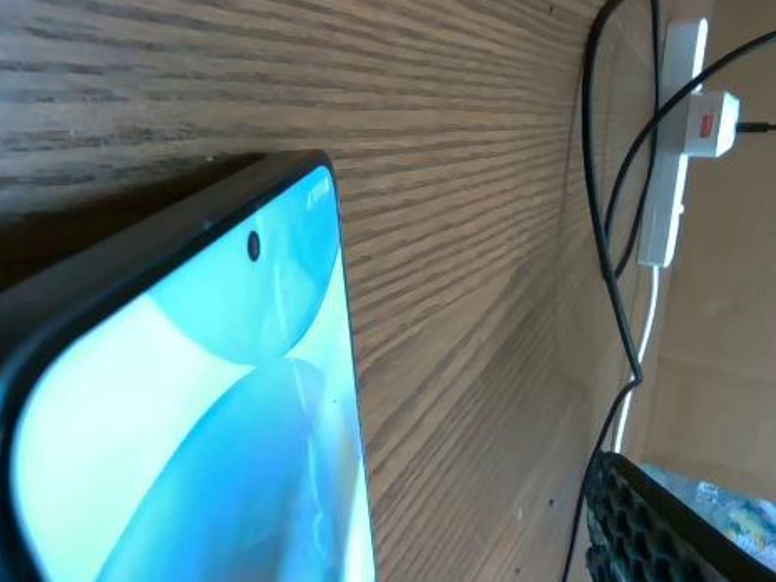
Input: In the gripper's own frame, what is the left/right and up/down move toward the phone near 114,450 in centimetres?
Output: 2.4 left and 4.0 up
